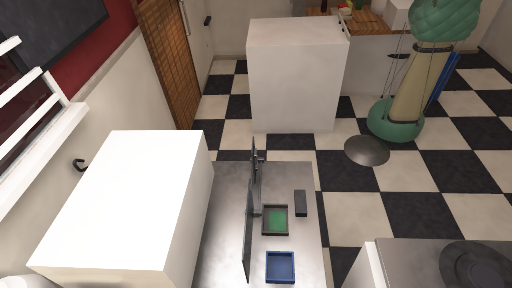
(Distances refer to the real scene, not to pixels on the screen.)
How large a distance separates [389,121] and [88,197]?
255.9 centimetres

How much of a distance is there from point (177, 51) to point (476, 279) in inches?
103.51

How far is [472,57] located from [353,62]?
2.147 meters

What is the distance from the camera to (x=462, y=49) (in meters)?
3.841

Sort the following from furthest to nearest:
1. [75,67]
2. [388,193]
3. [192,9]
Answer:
[192,9] → [388,193] → [75,67]

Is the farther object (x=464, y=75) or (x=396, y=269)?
(x=464, y=75)

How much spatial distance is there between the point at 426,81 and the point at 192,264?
2.261 m

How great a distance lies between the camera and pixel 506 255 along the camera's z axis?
1.058 m

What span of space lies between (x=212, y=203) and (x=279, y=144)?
1.567 m

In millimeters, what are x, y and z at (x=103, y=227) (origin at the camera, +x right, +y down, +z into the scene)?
(-517, 283, 903)

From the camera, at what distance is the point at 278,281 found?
102.0 centimetres

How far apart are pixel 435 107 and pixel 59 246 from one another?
356.0cm

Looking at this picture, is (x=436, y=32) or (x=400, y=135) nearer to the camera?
(x=436, y=32)

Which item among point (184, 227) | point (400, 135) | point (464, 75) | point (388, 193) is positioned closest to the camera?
point (184, 227)

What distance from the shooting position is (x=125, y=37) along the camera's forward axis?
73.02 inches

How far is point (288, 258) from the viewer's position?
43.51 inches

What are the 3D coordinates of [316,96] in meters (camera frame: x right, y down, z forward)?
(0.576, -0.453, 2.539)

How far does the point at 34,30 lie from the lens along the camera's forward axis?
105.2cm

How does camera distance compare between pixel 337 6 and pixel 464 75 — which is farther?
pixel 464 75

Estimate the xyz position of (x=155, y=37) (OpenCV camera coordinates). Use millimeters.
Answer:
(-798, -845, 2115)

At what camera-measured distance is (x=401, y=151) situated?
262.3 cm

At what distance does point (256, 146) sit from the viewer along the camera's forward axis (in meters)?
2.787

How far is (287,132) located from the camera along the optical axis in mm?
2890
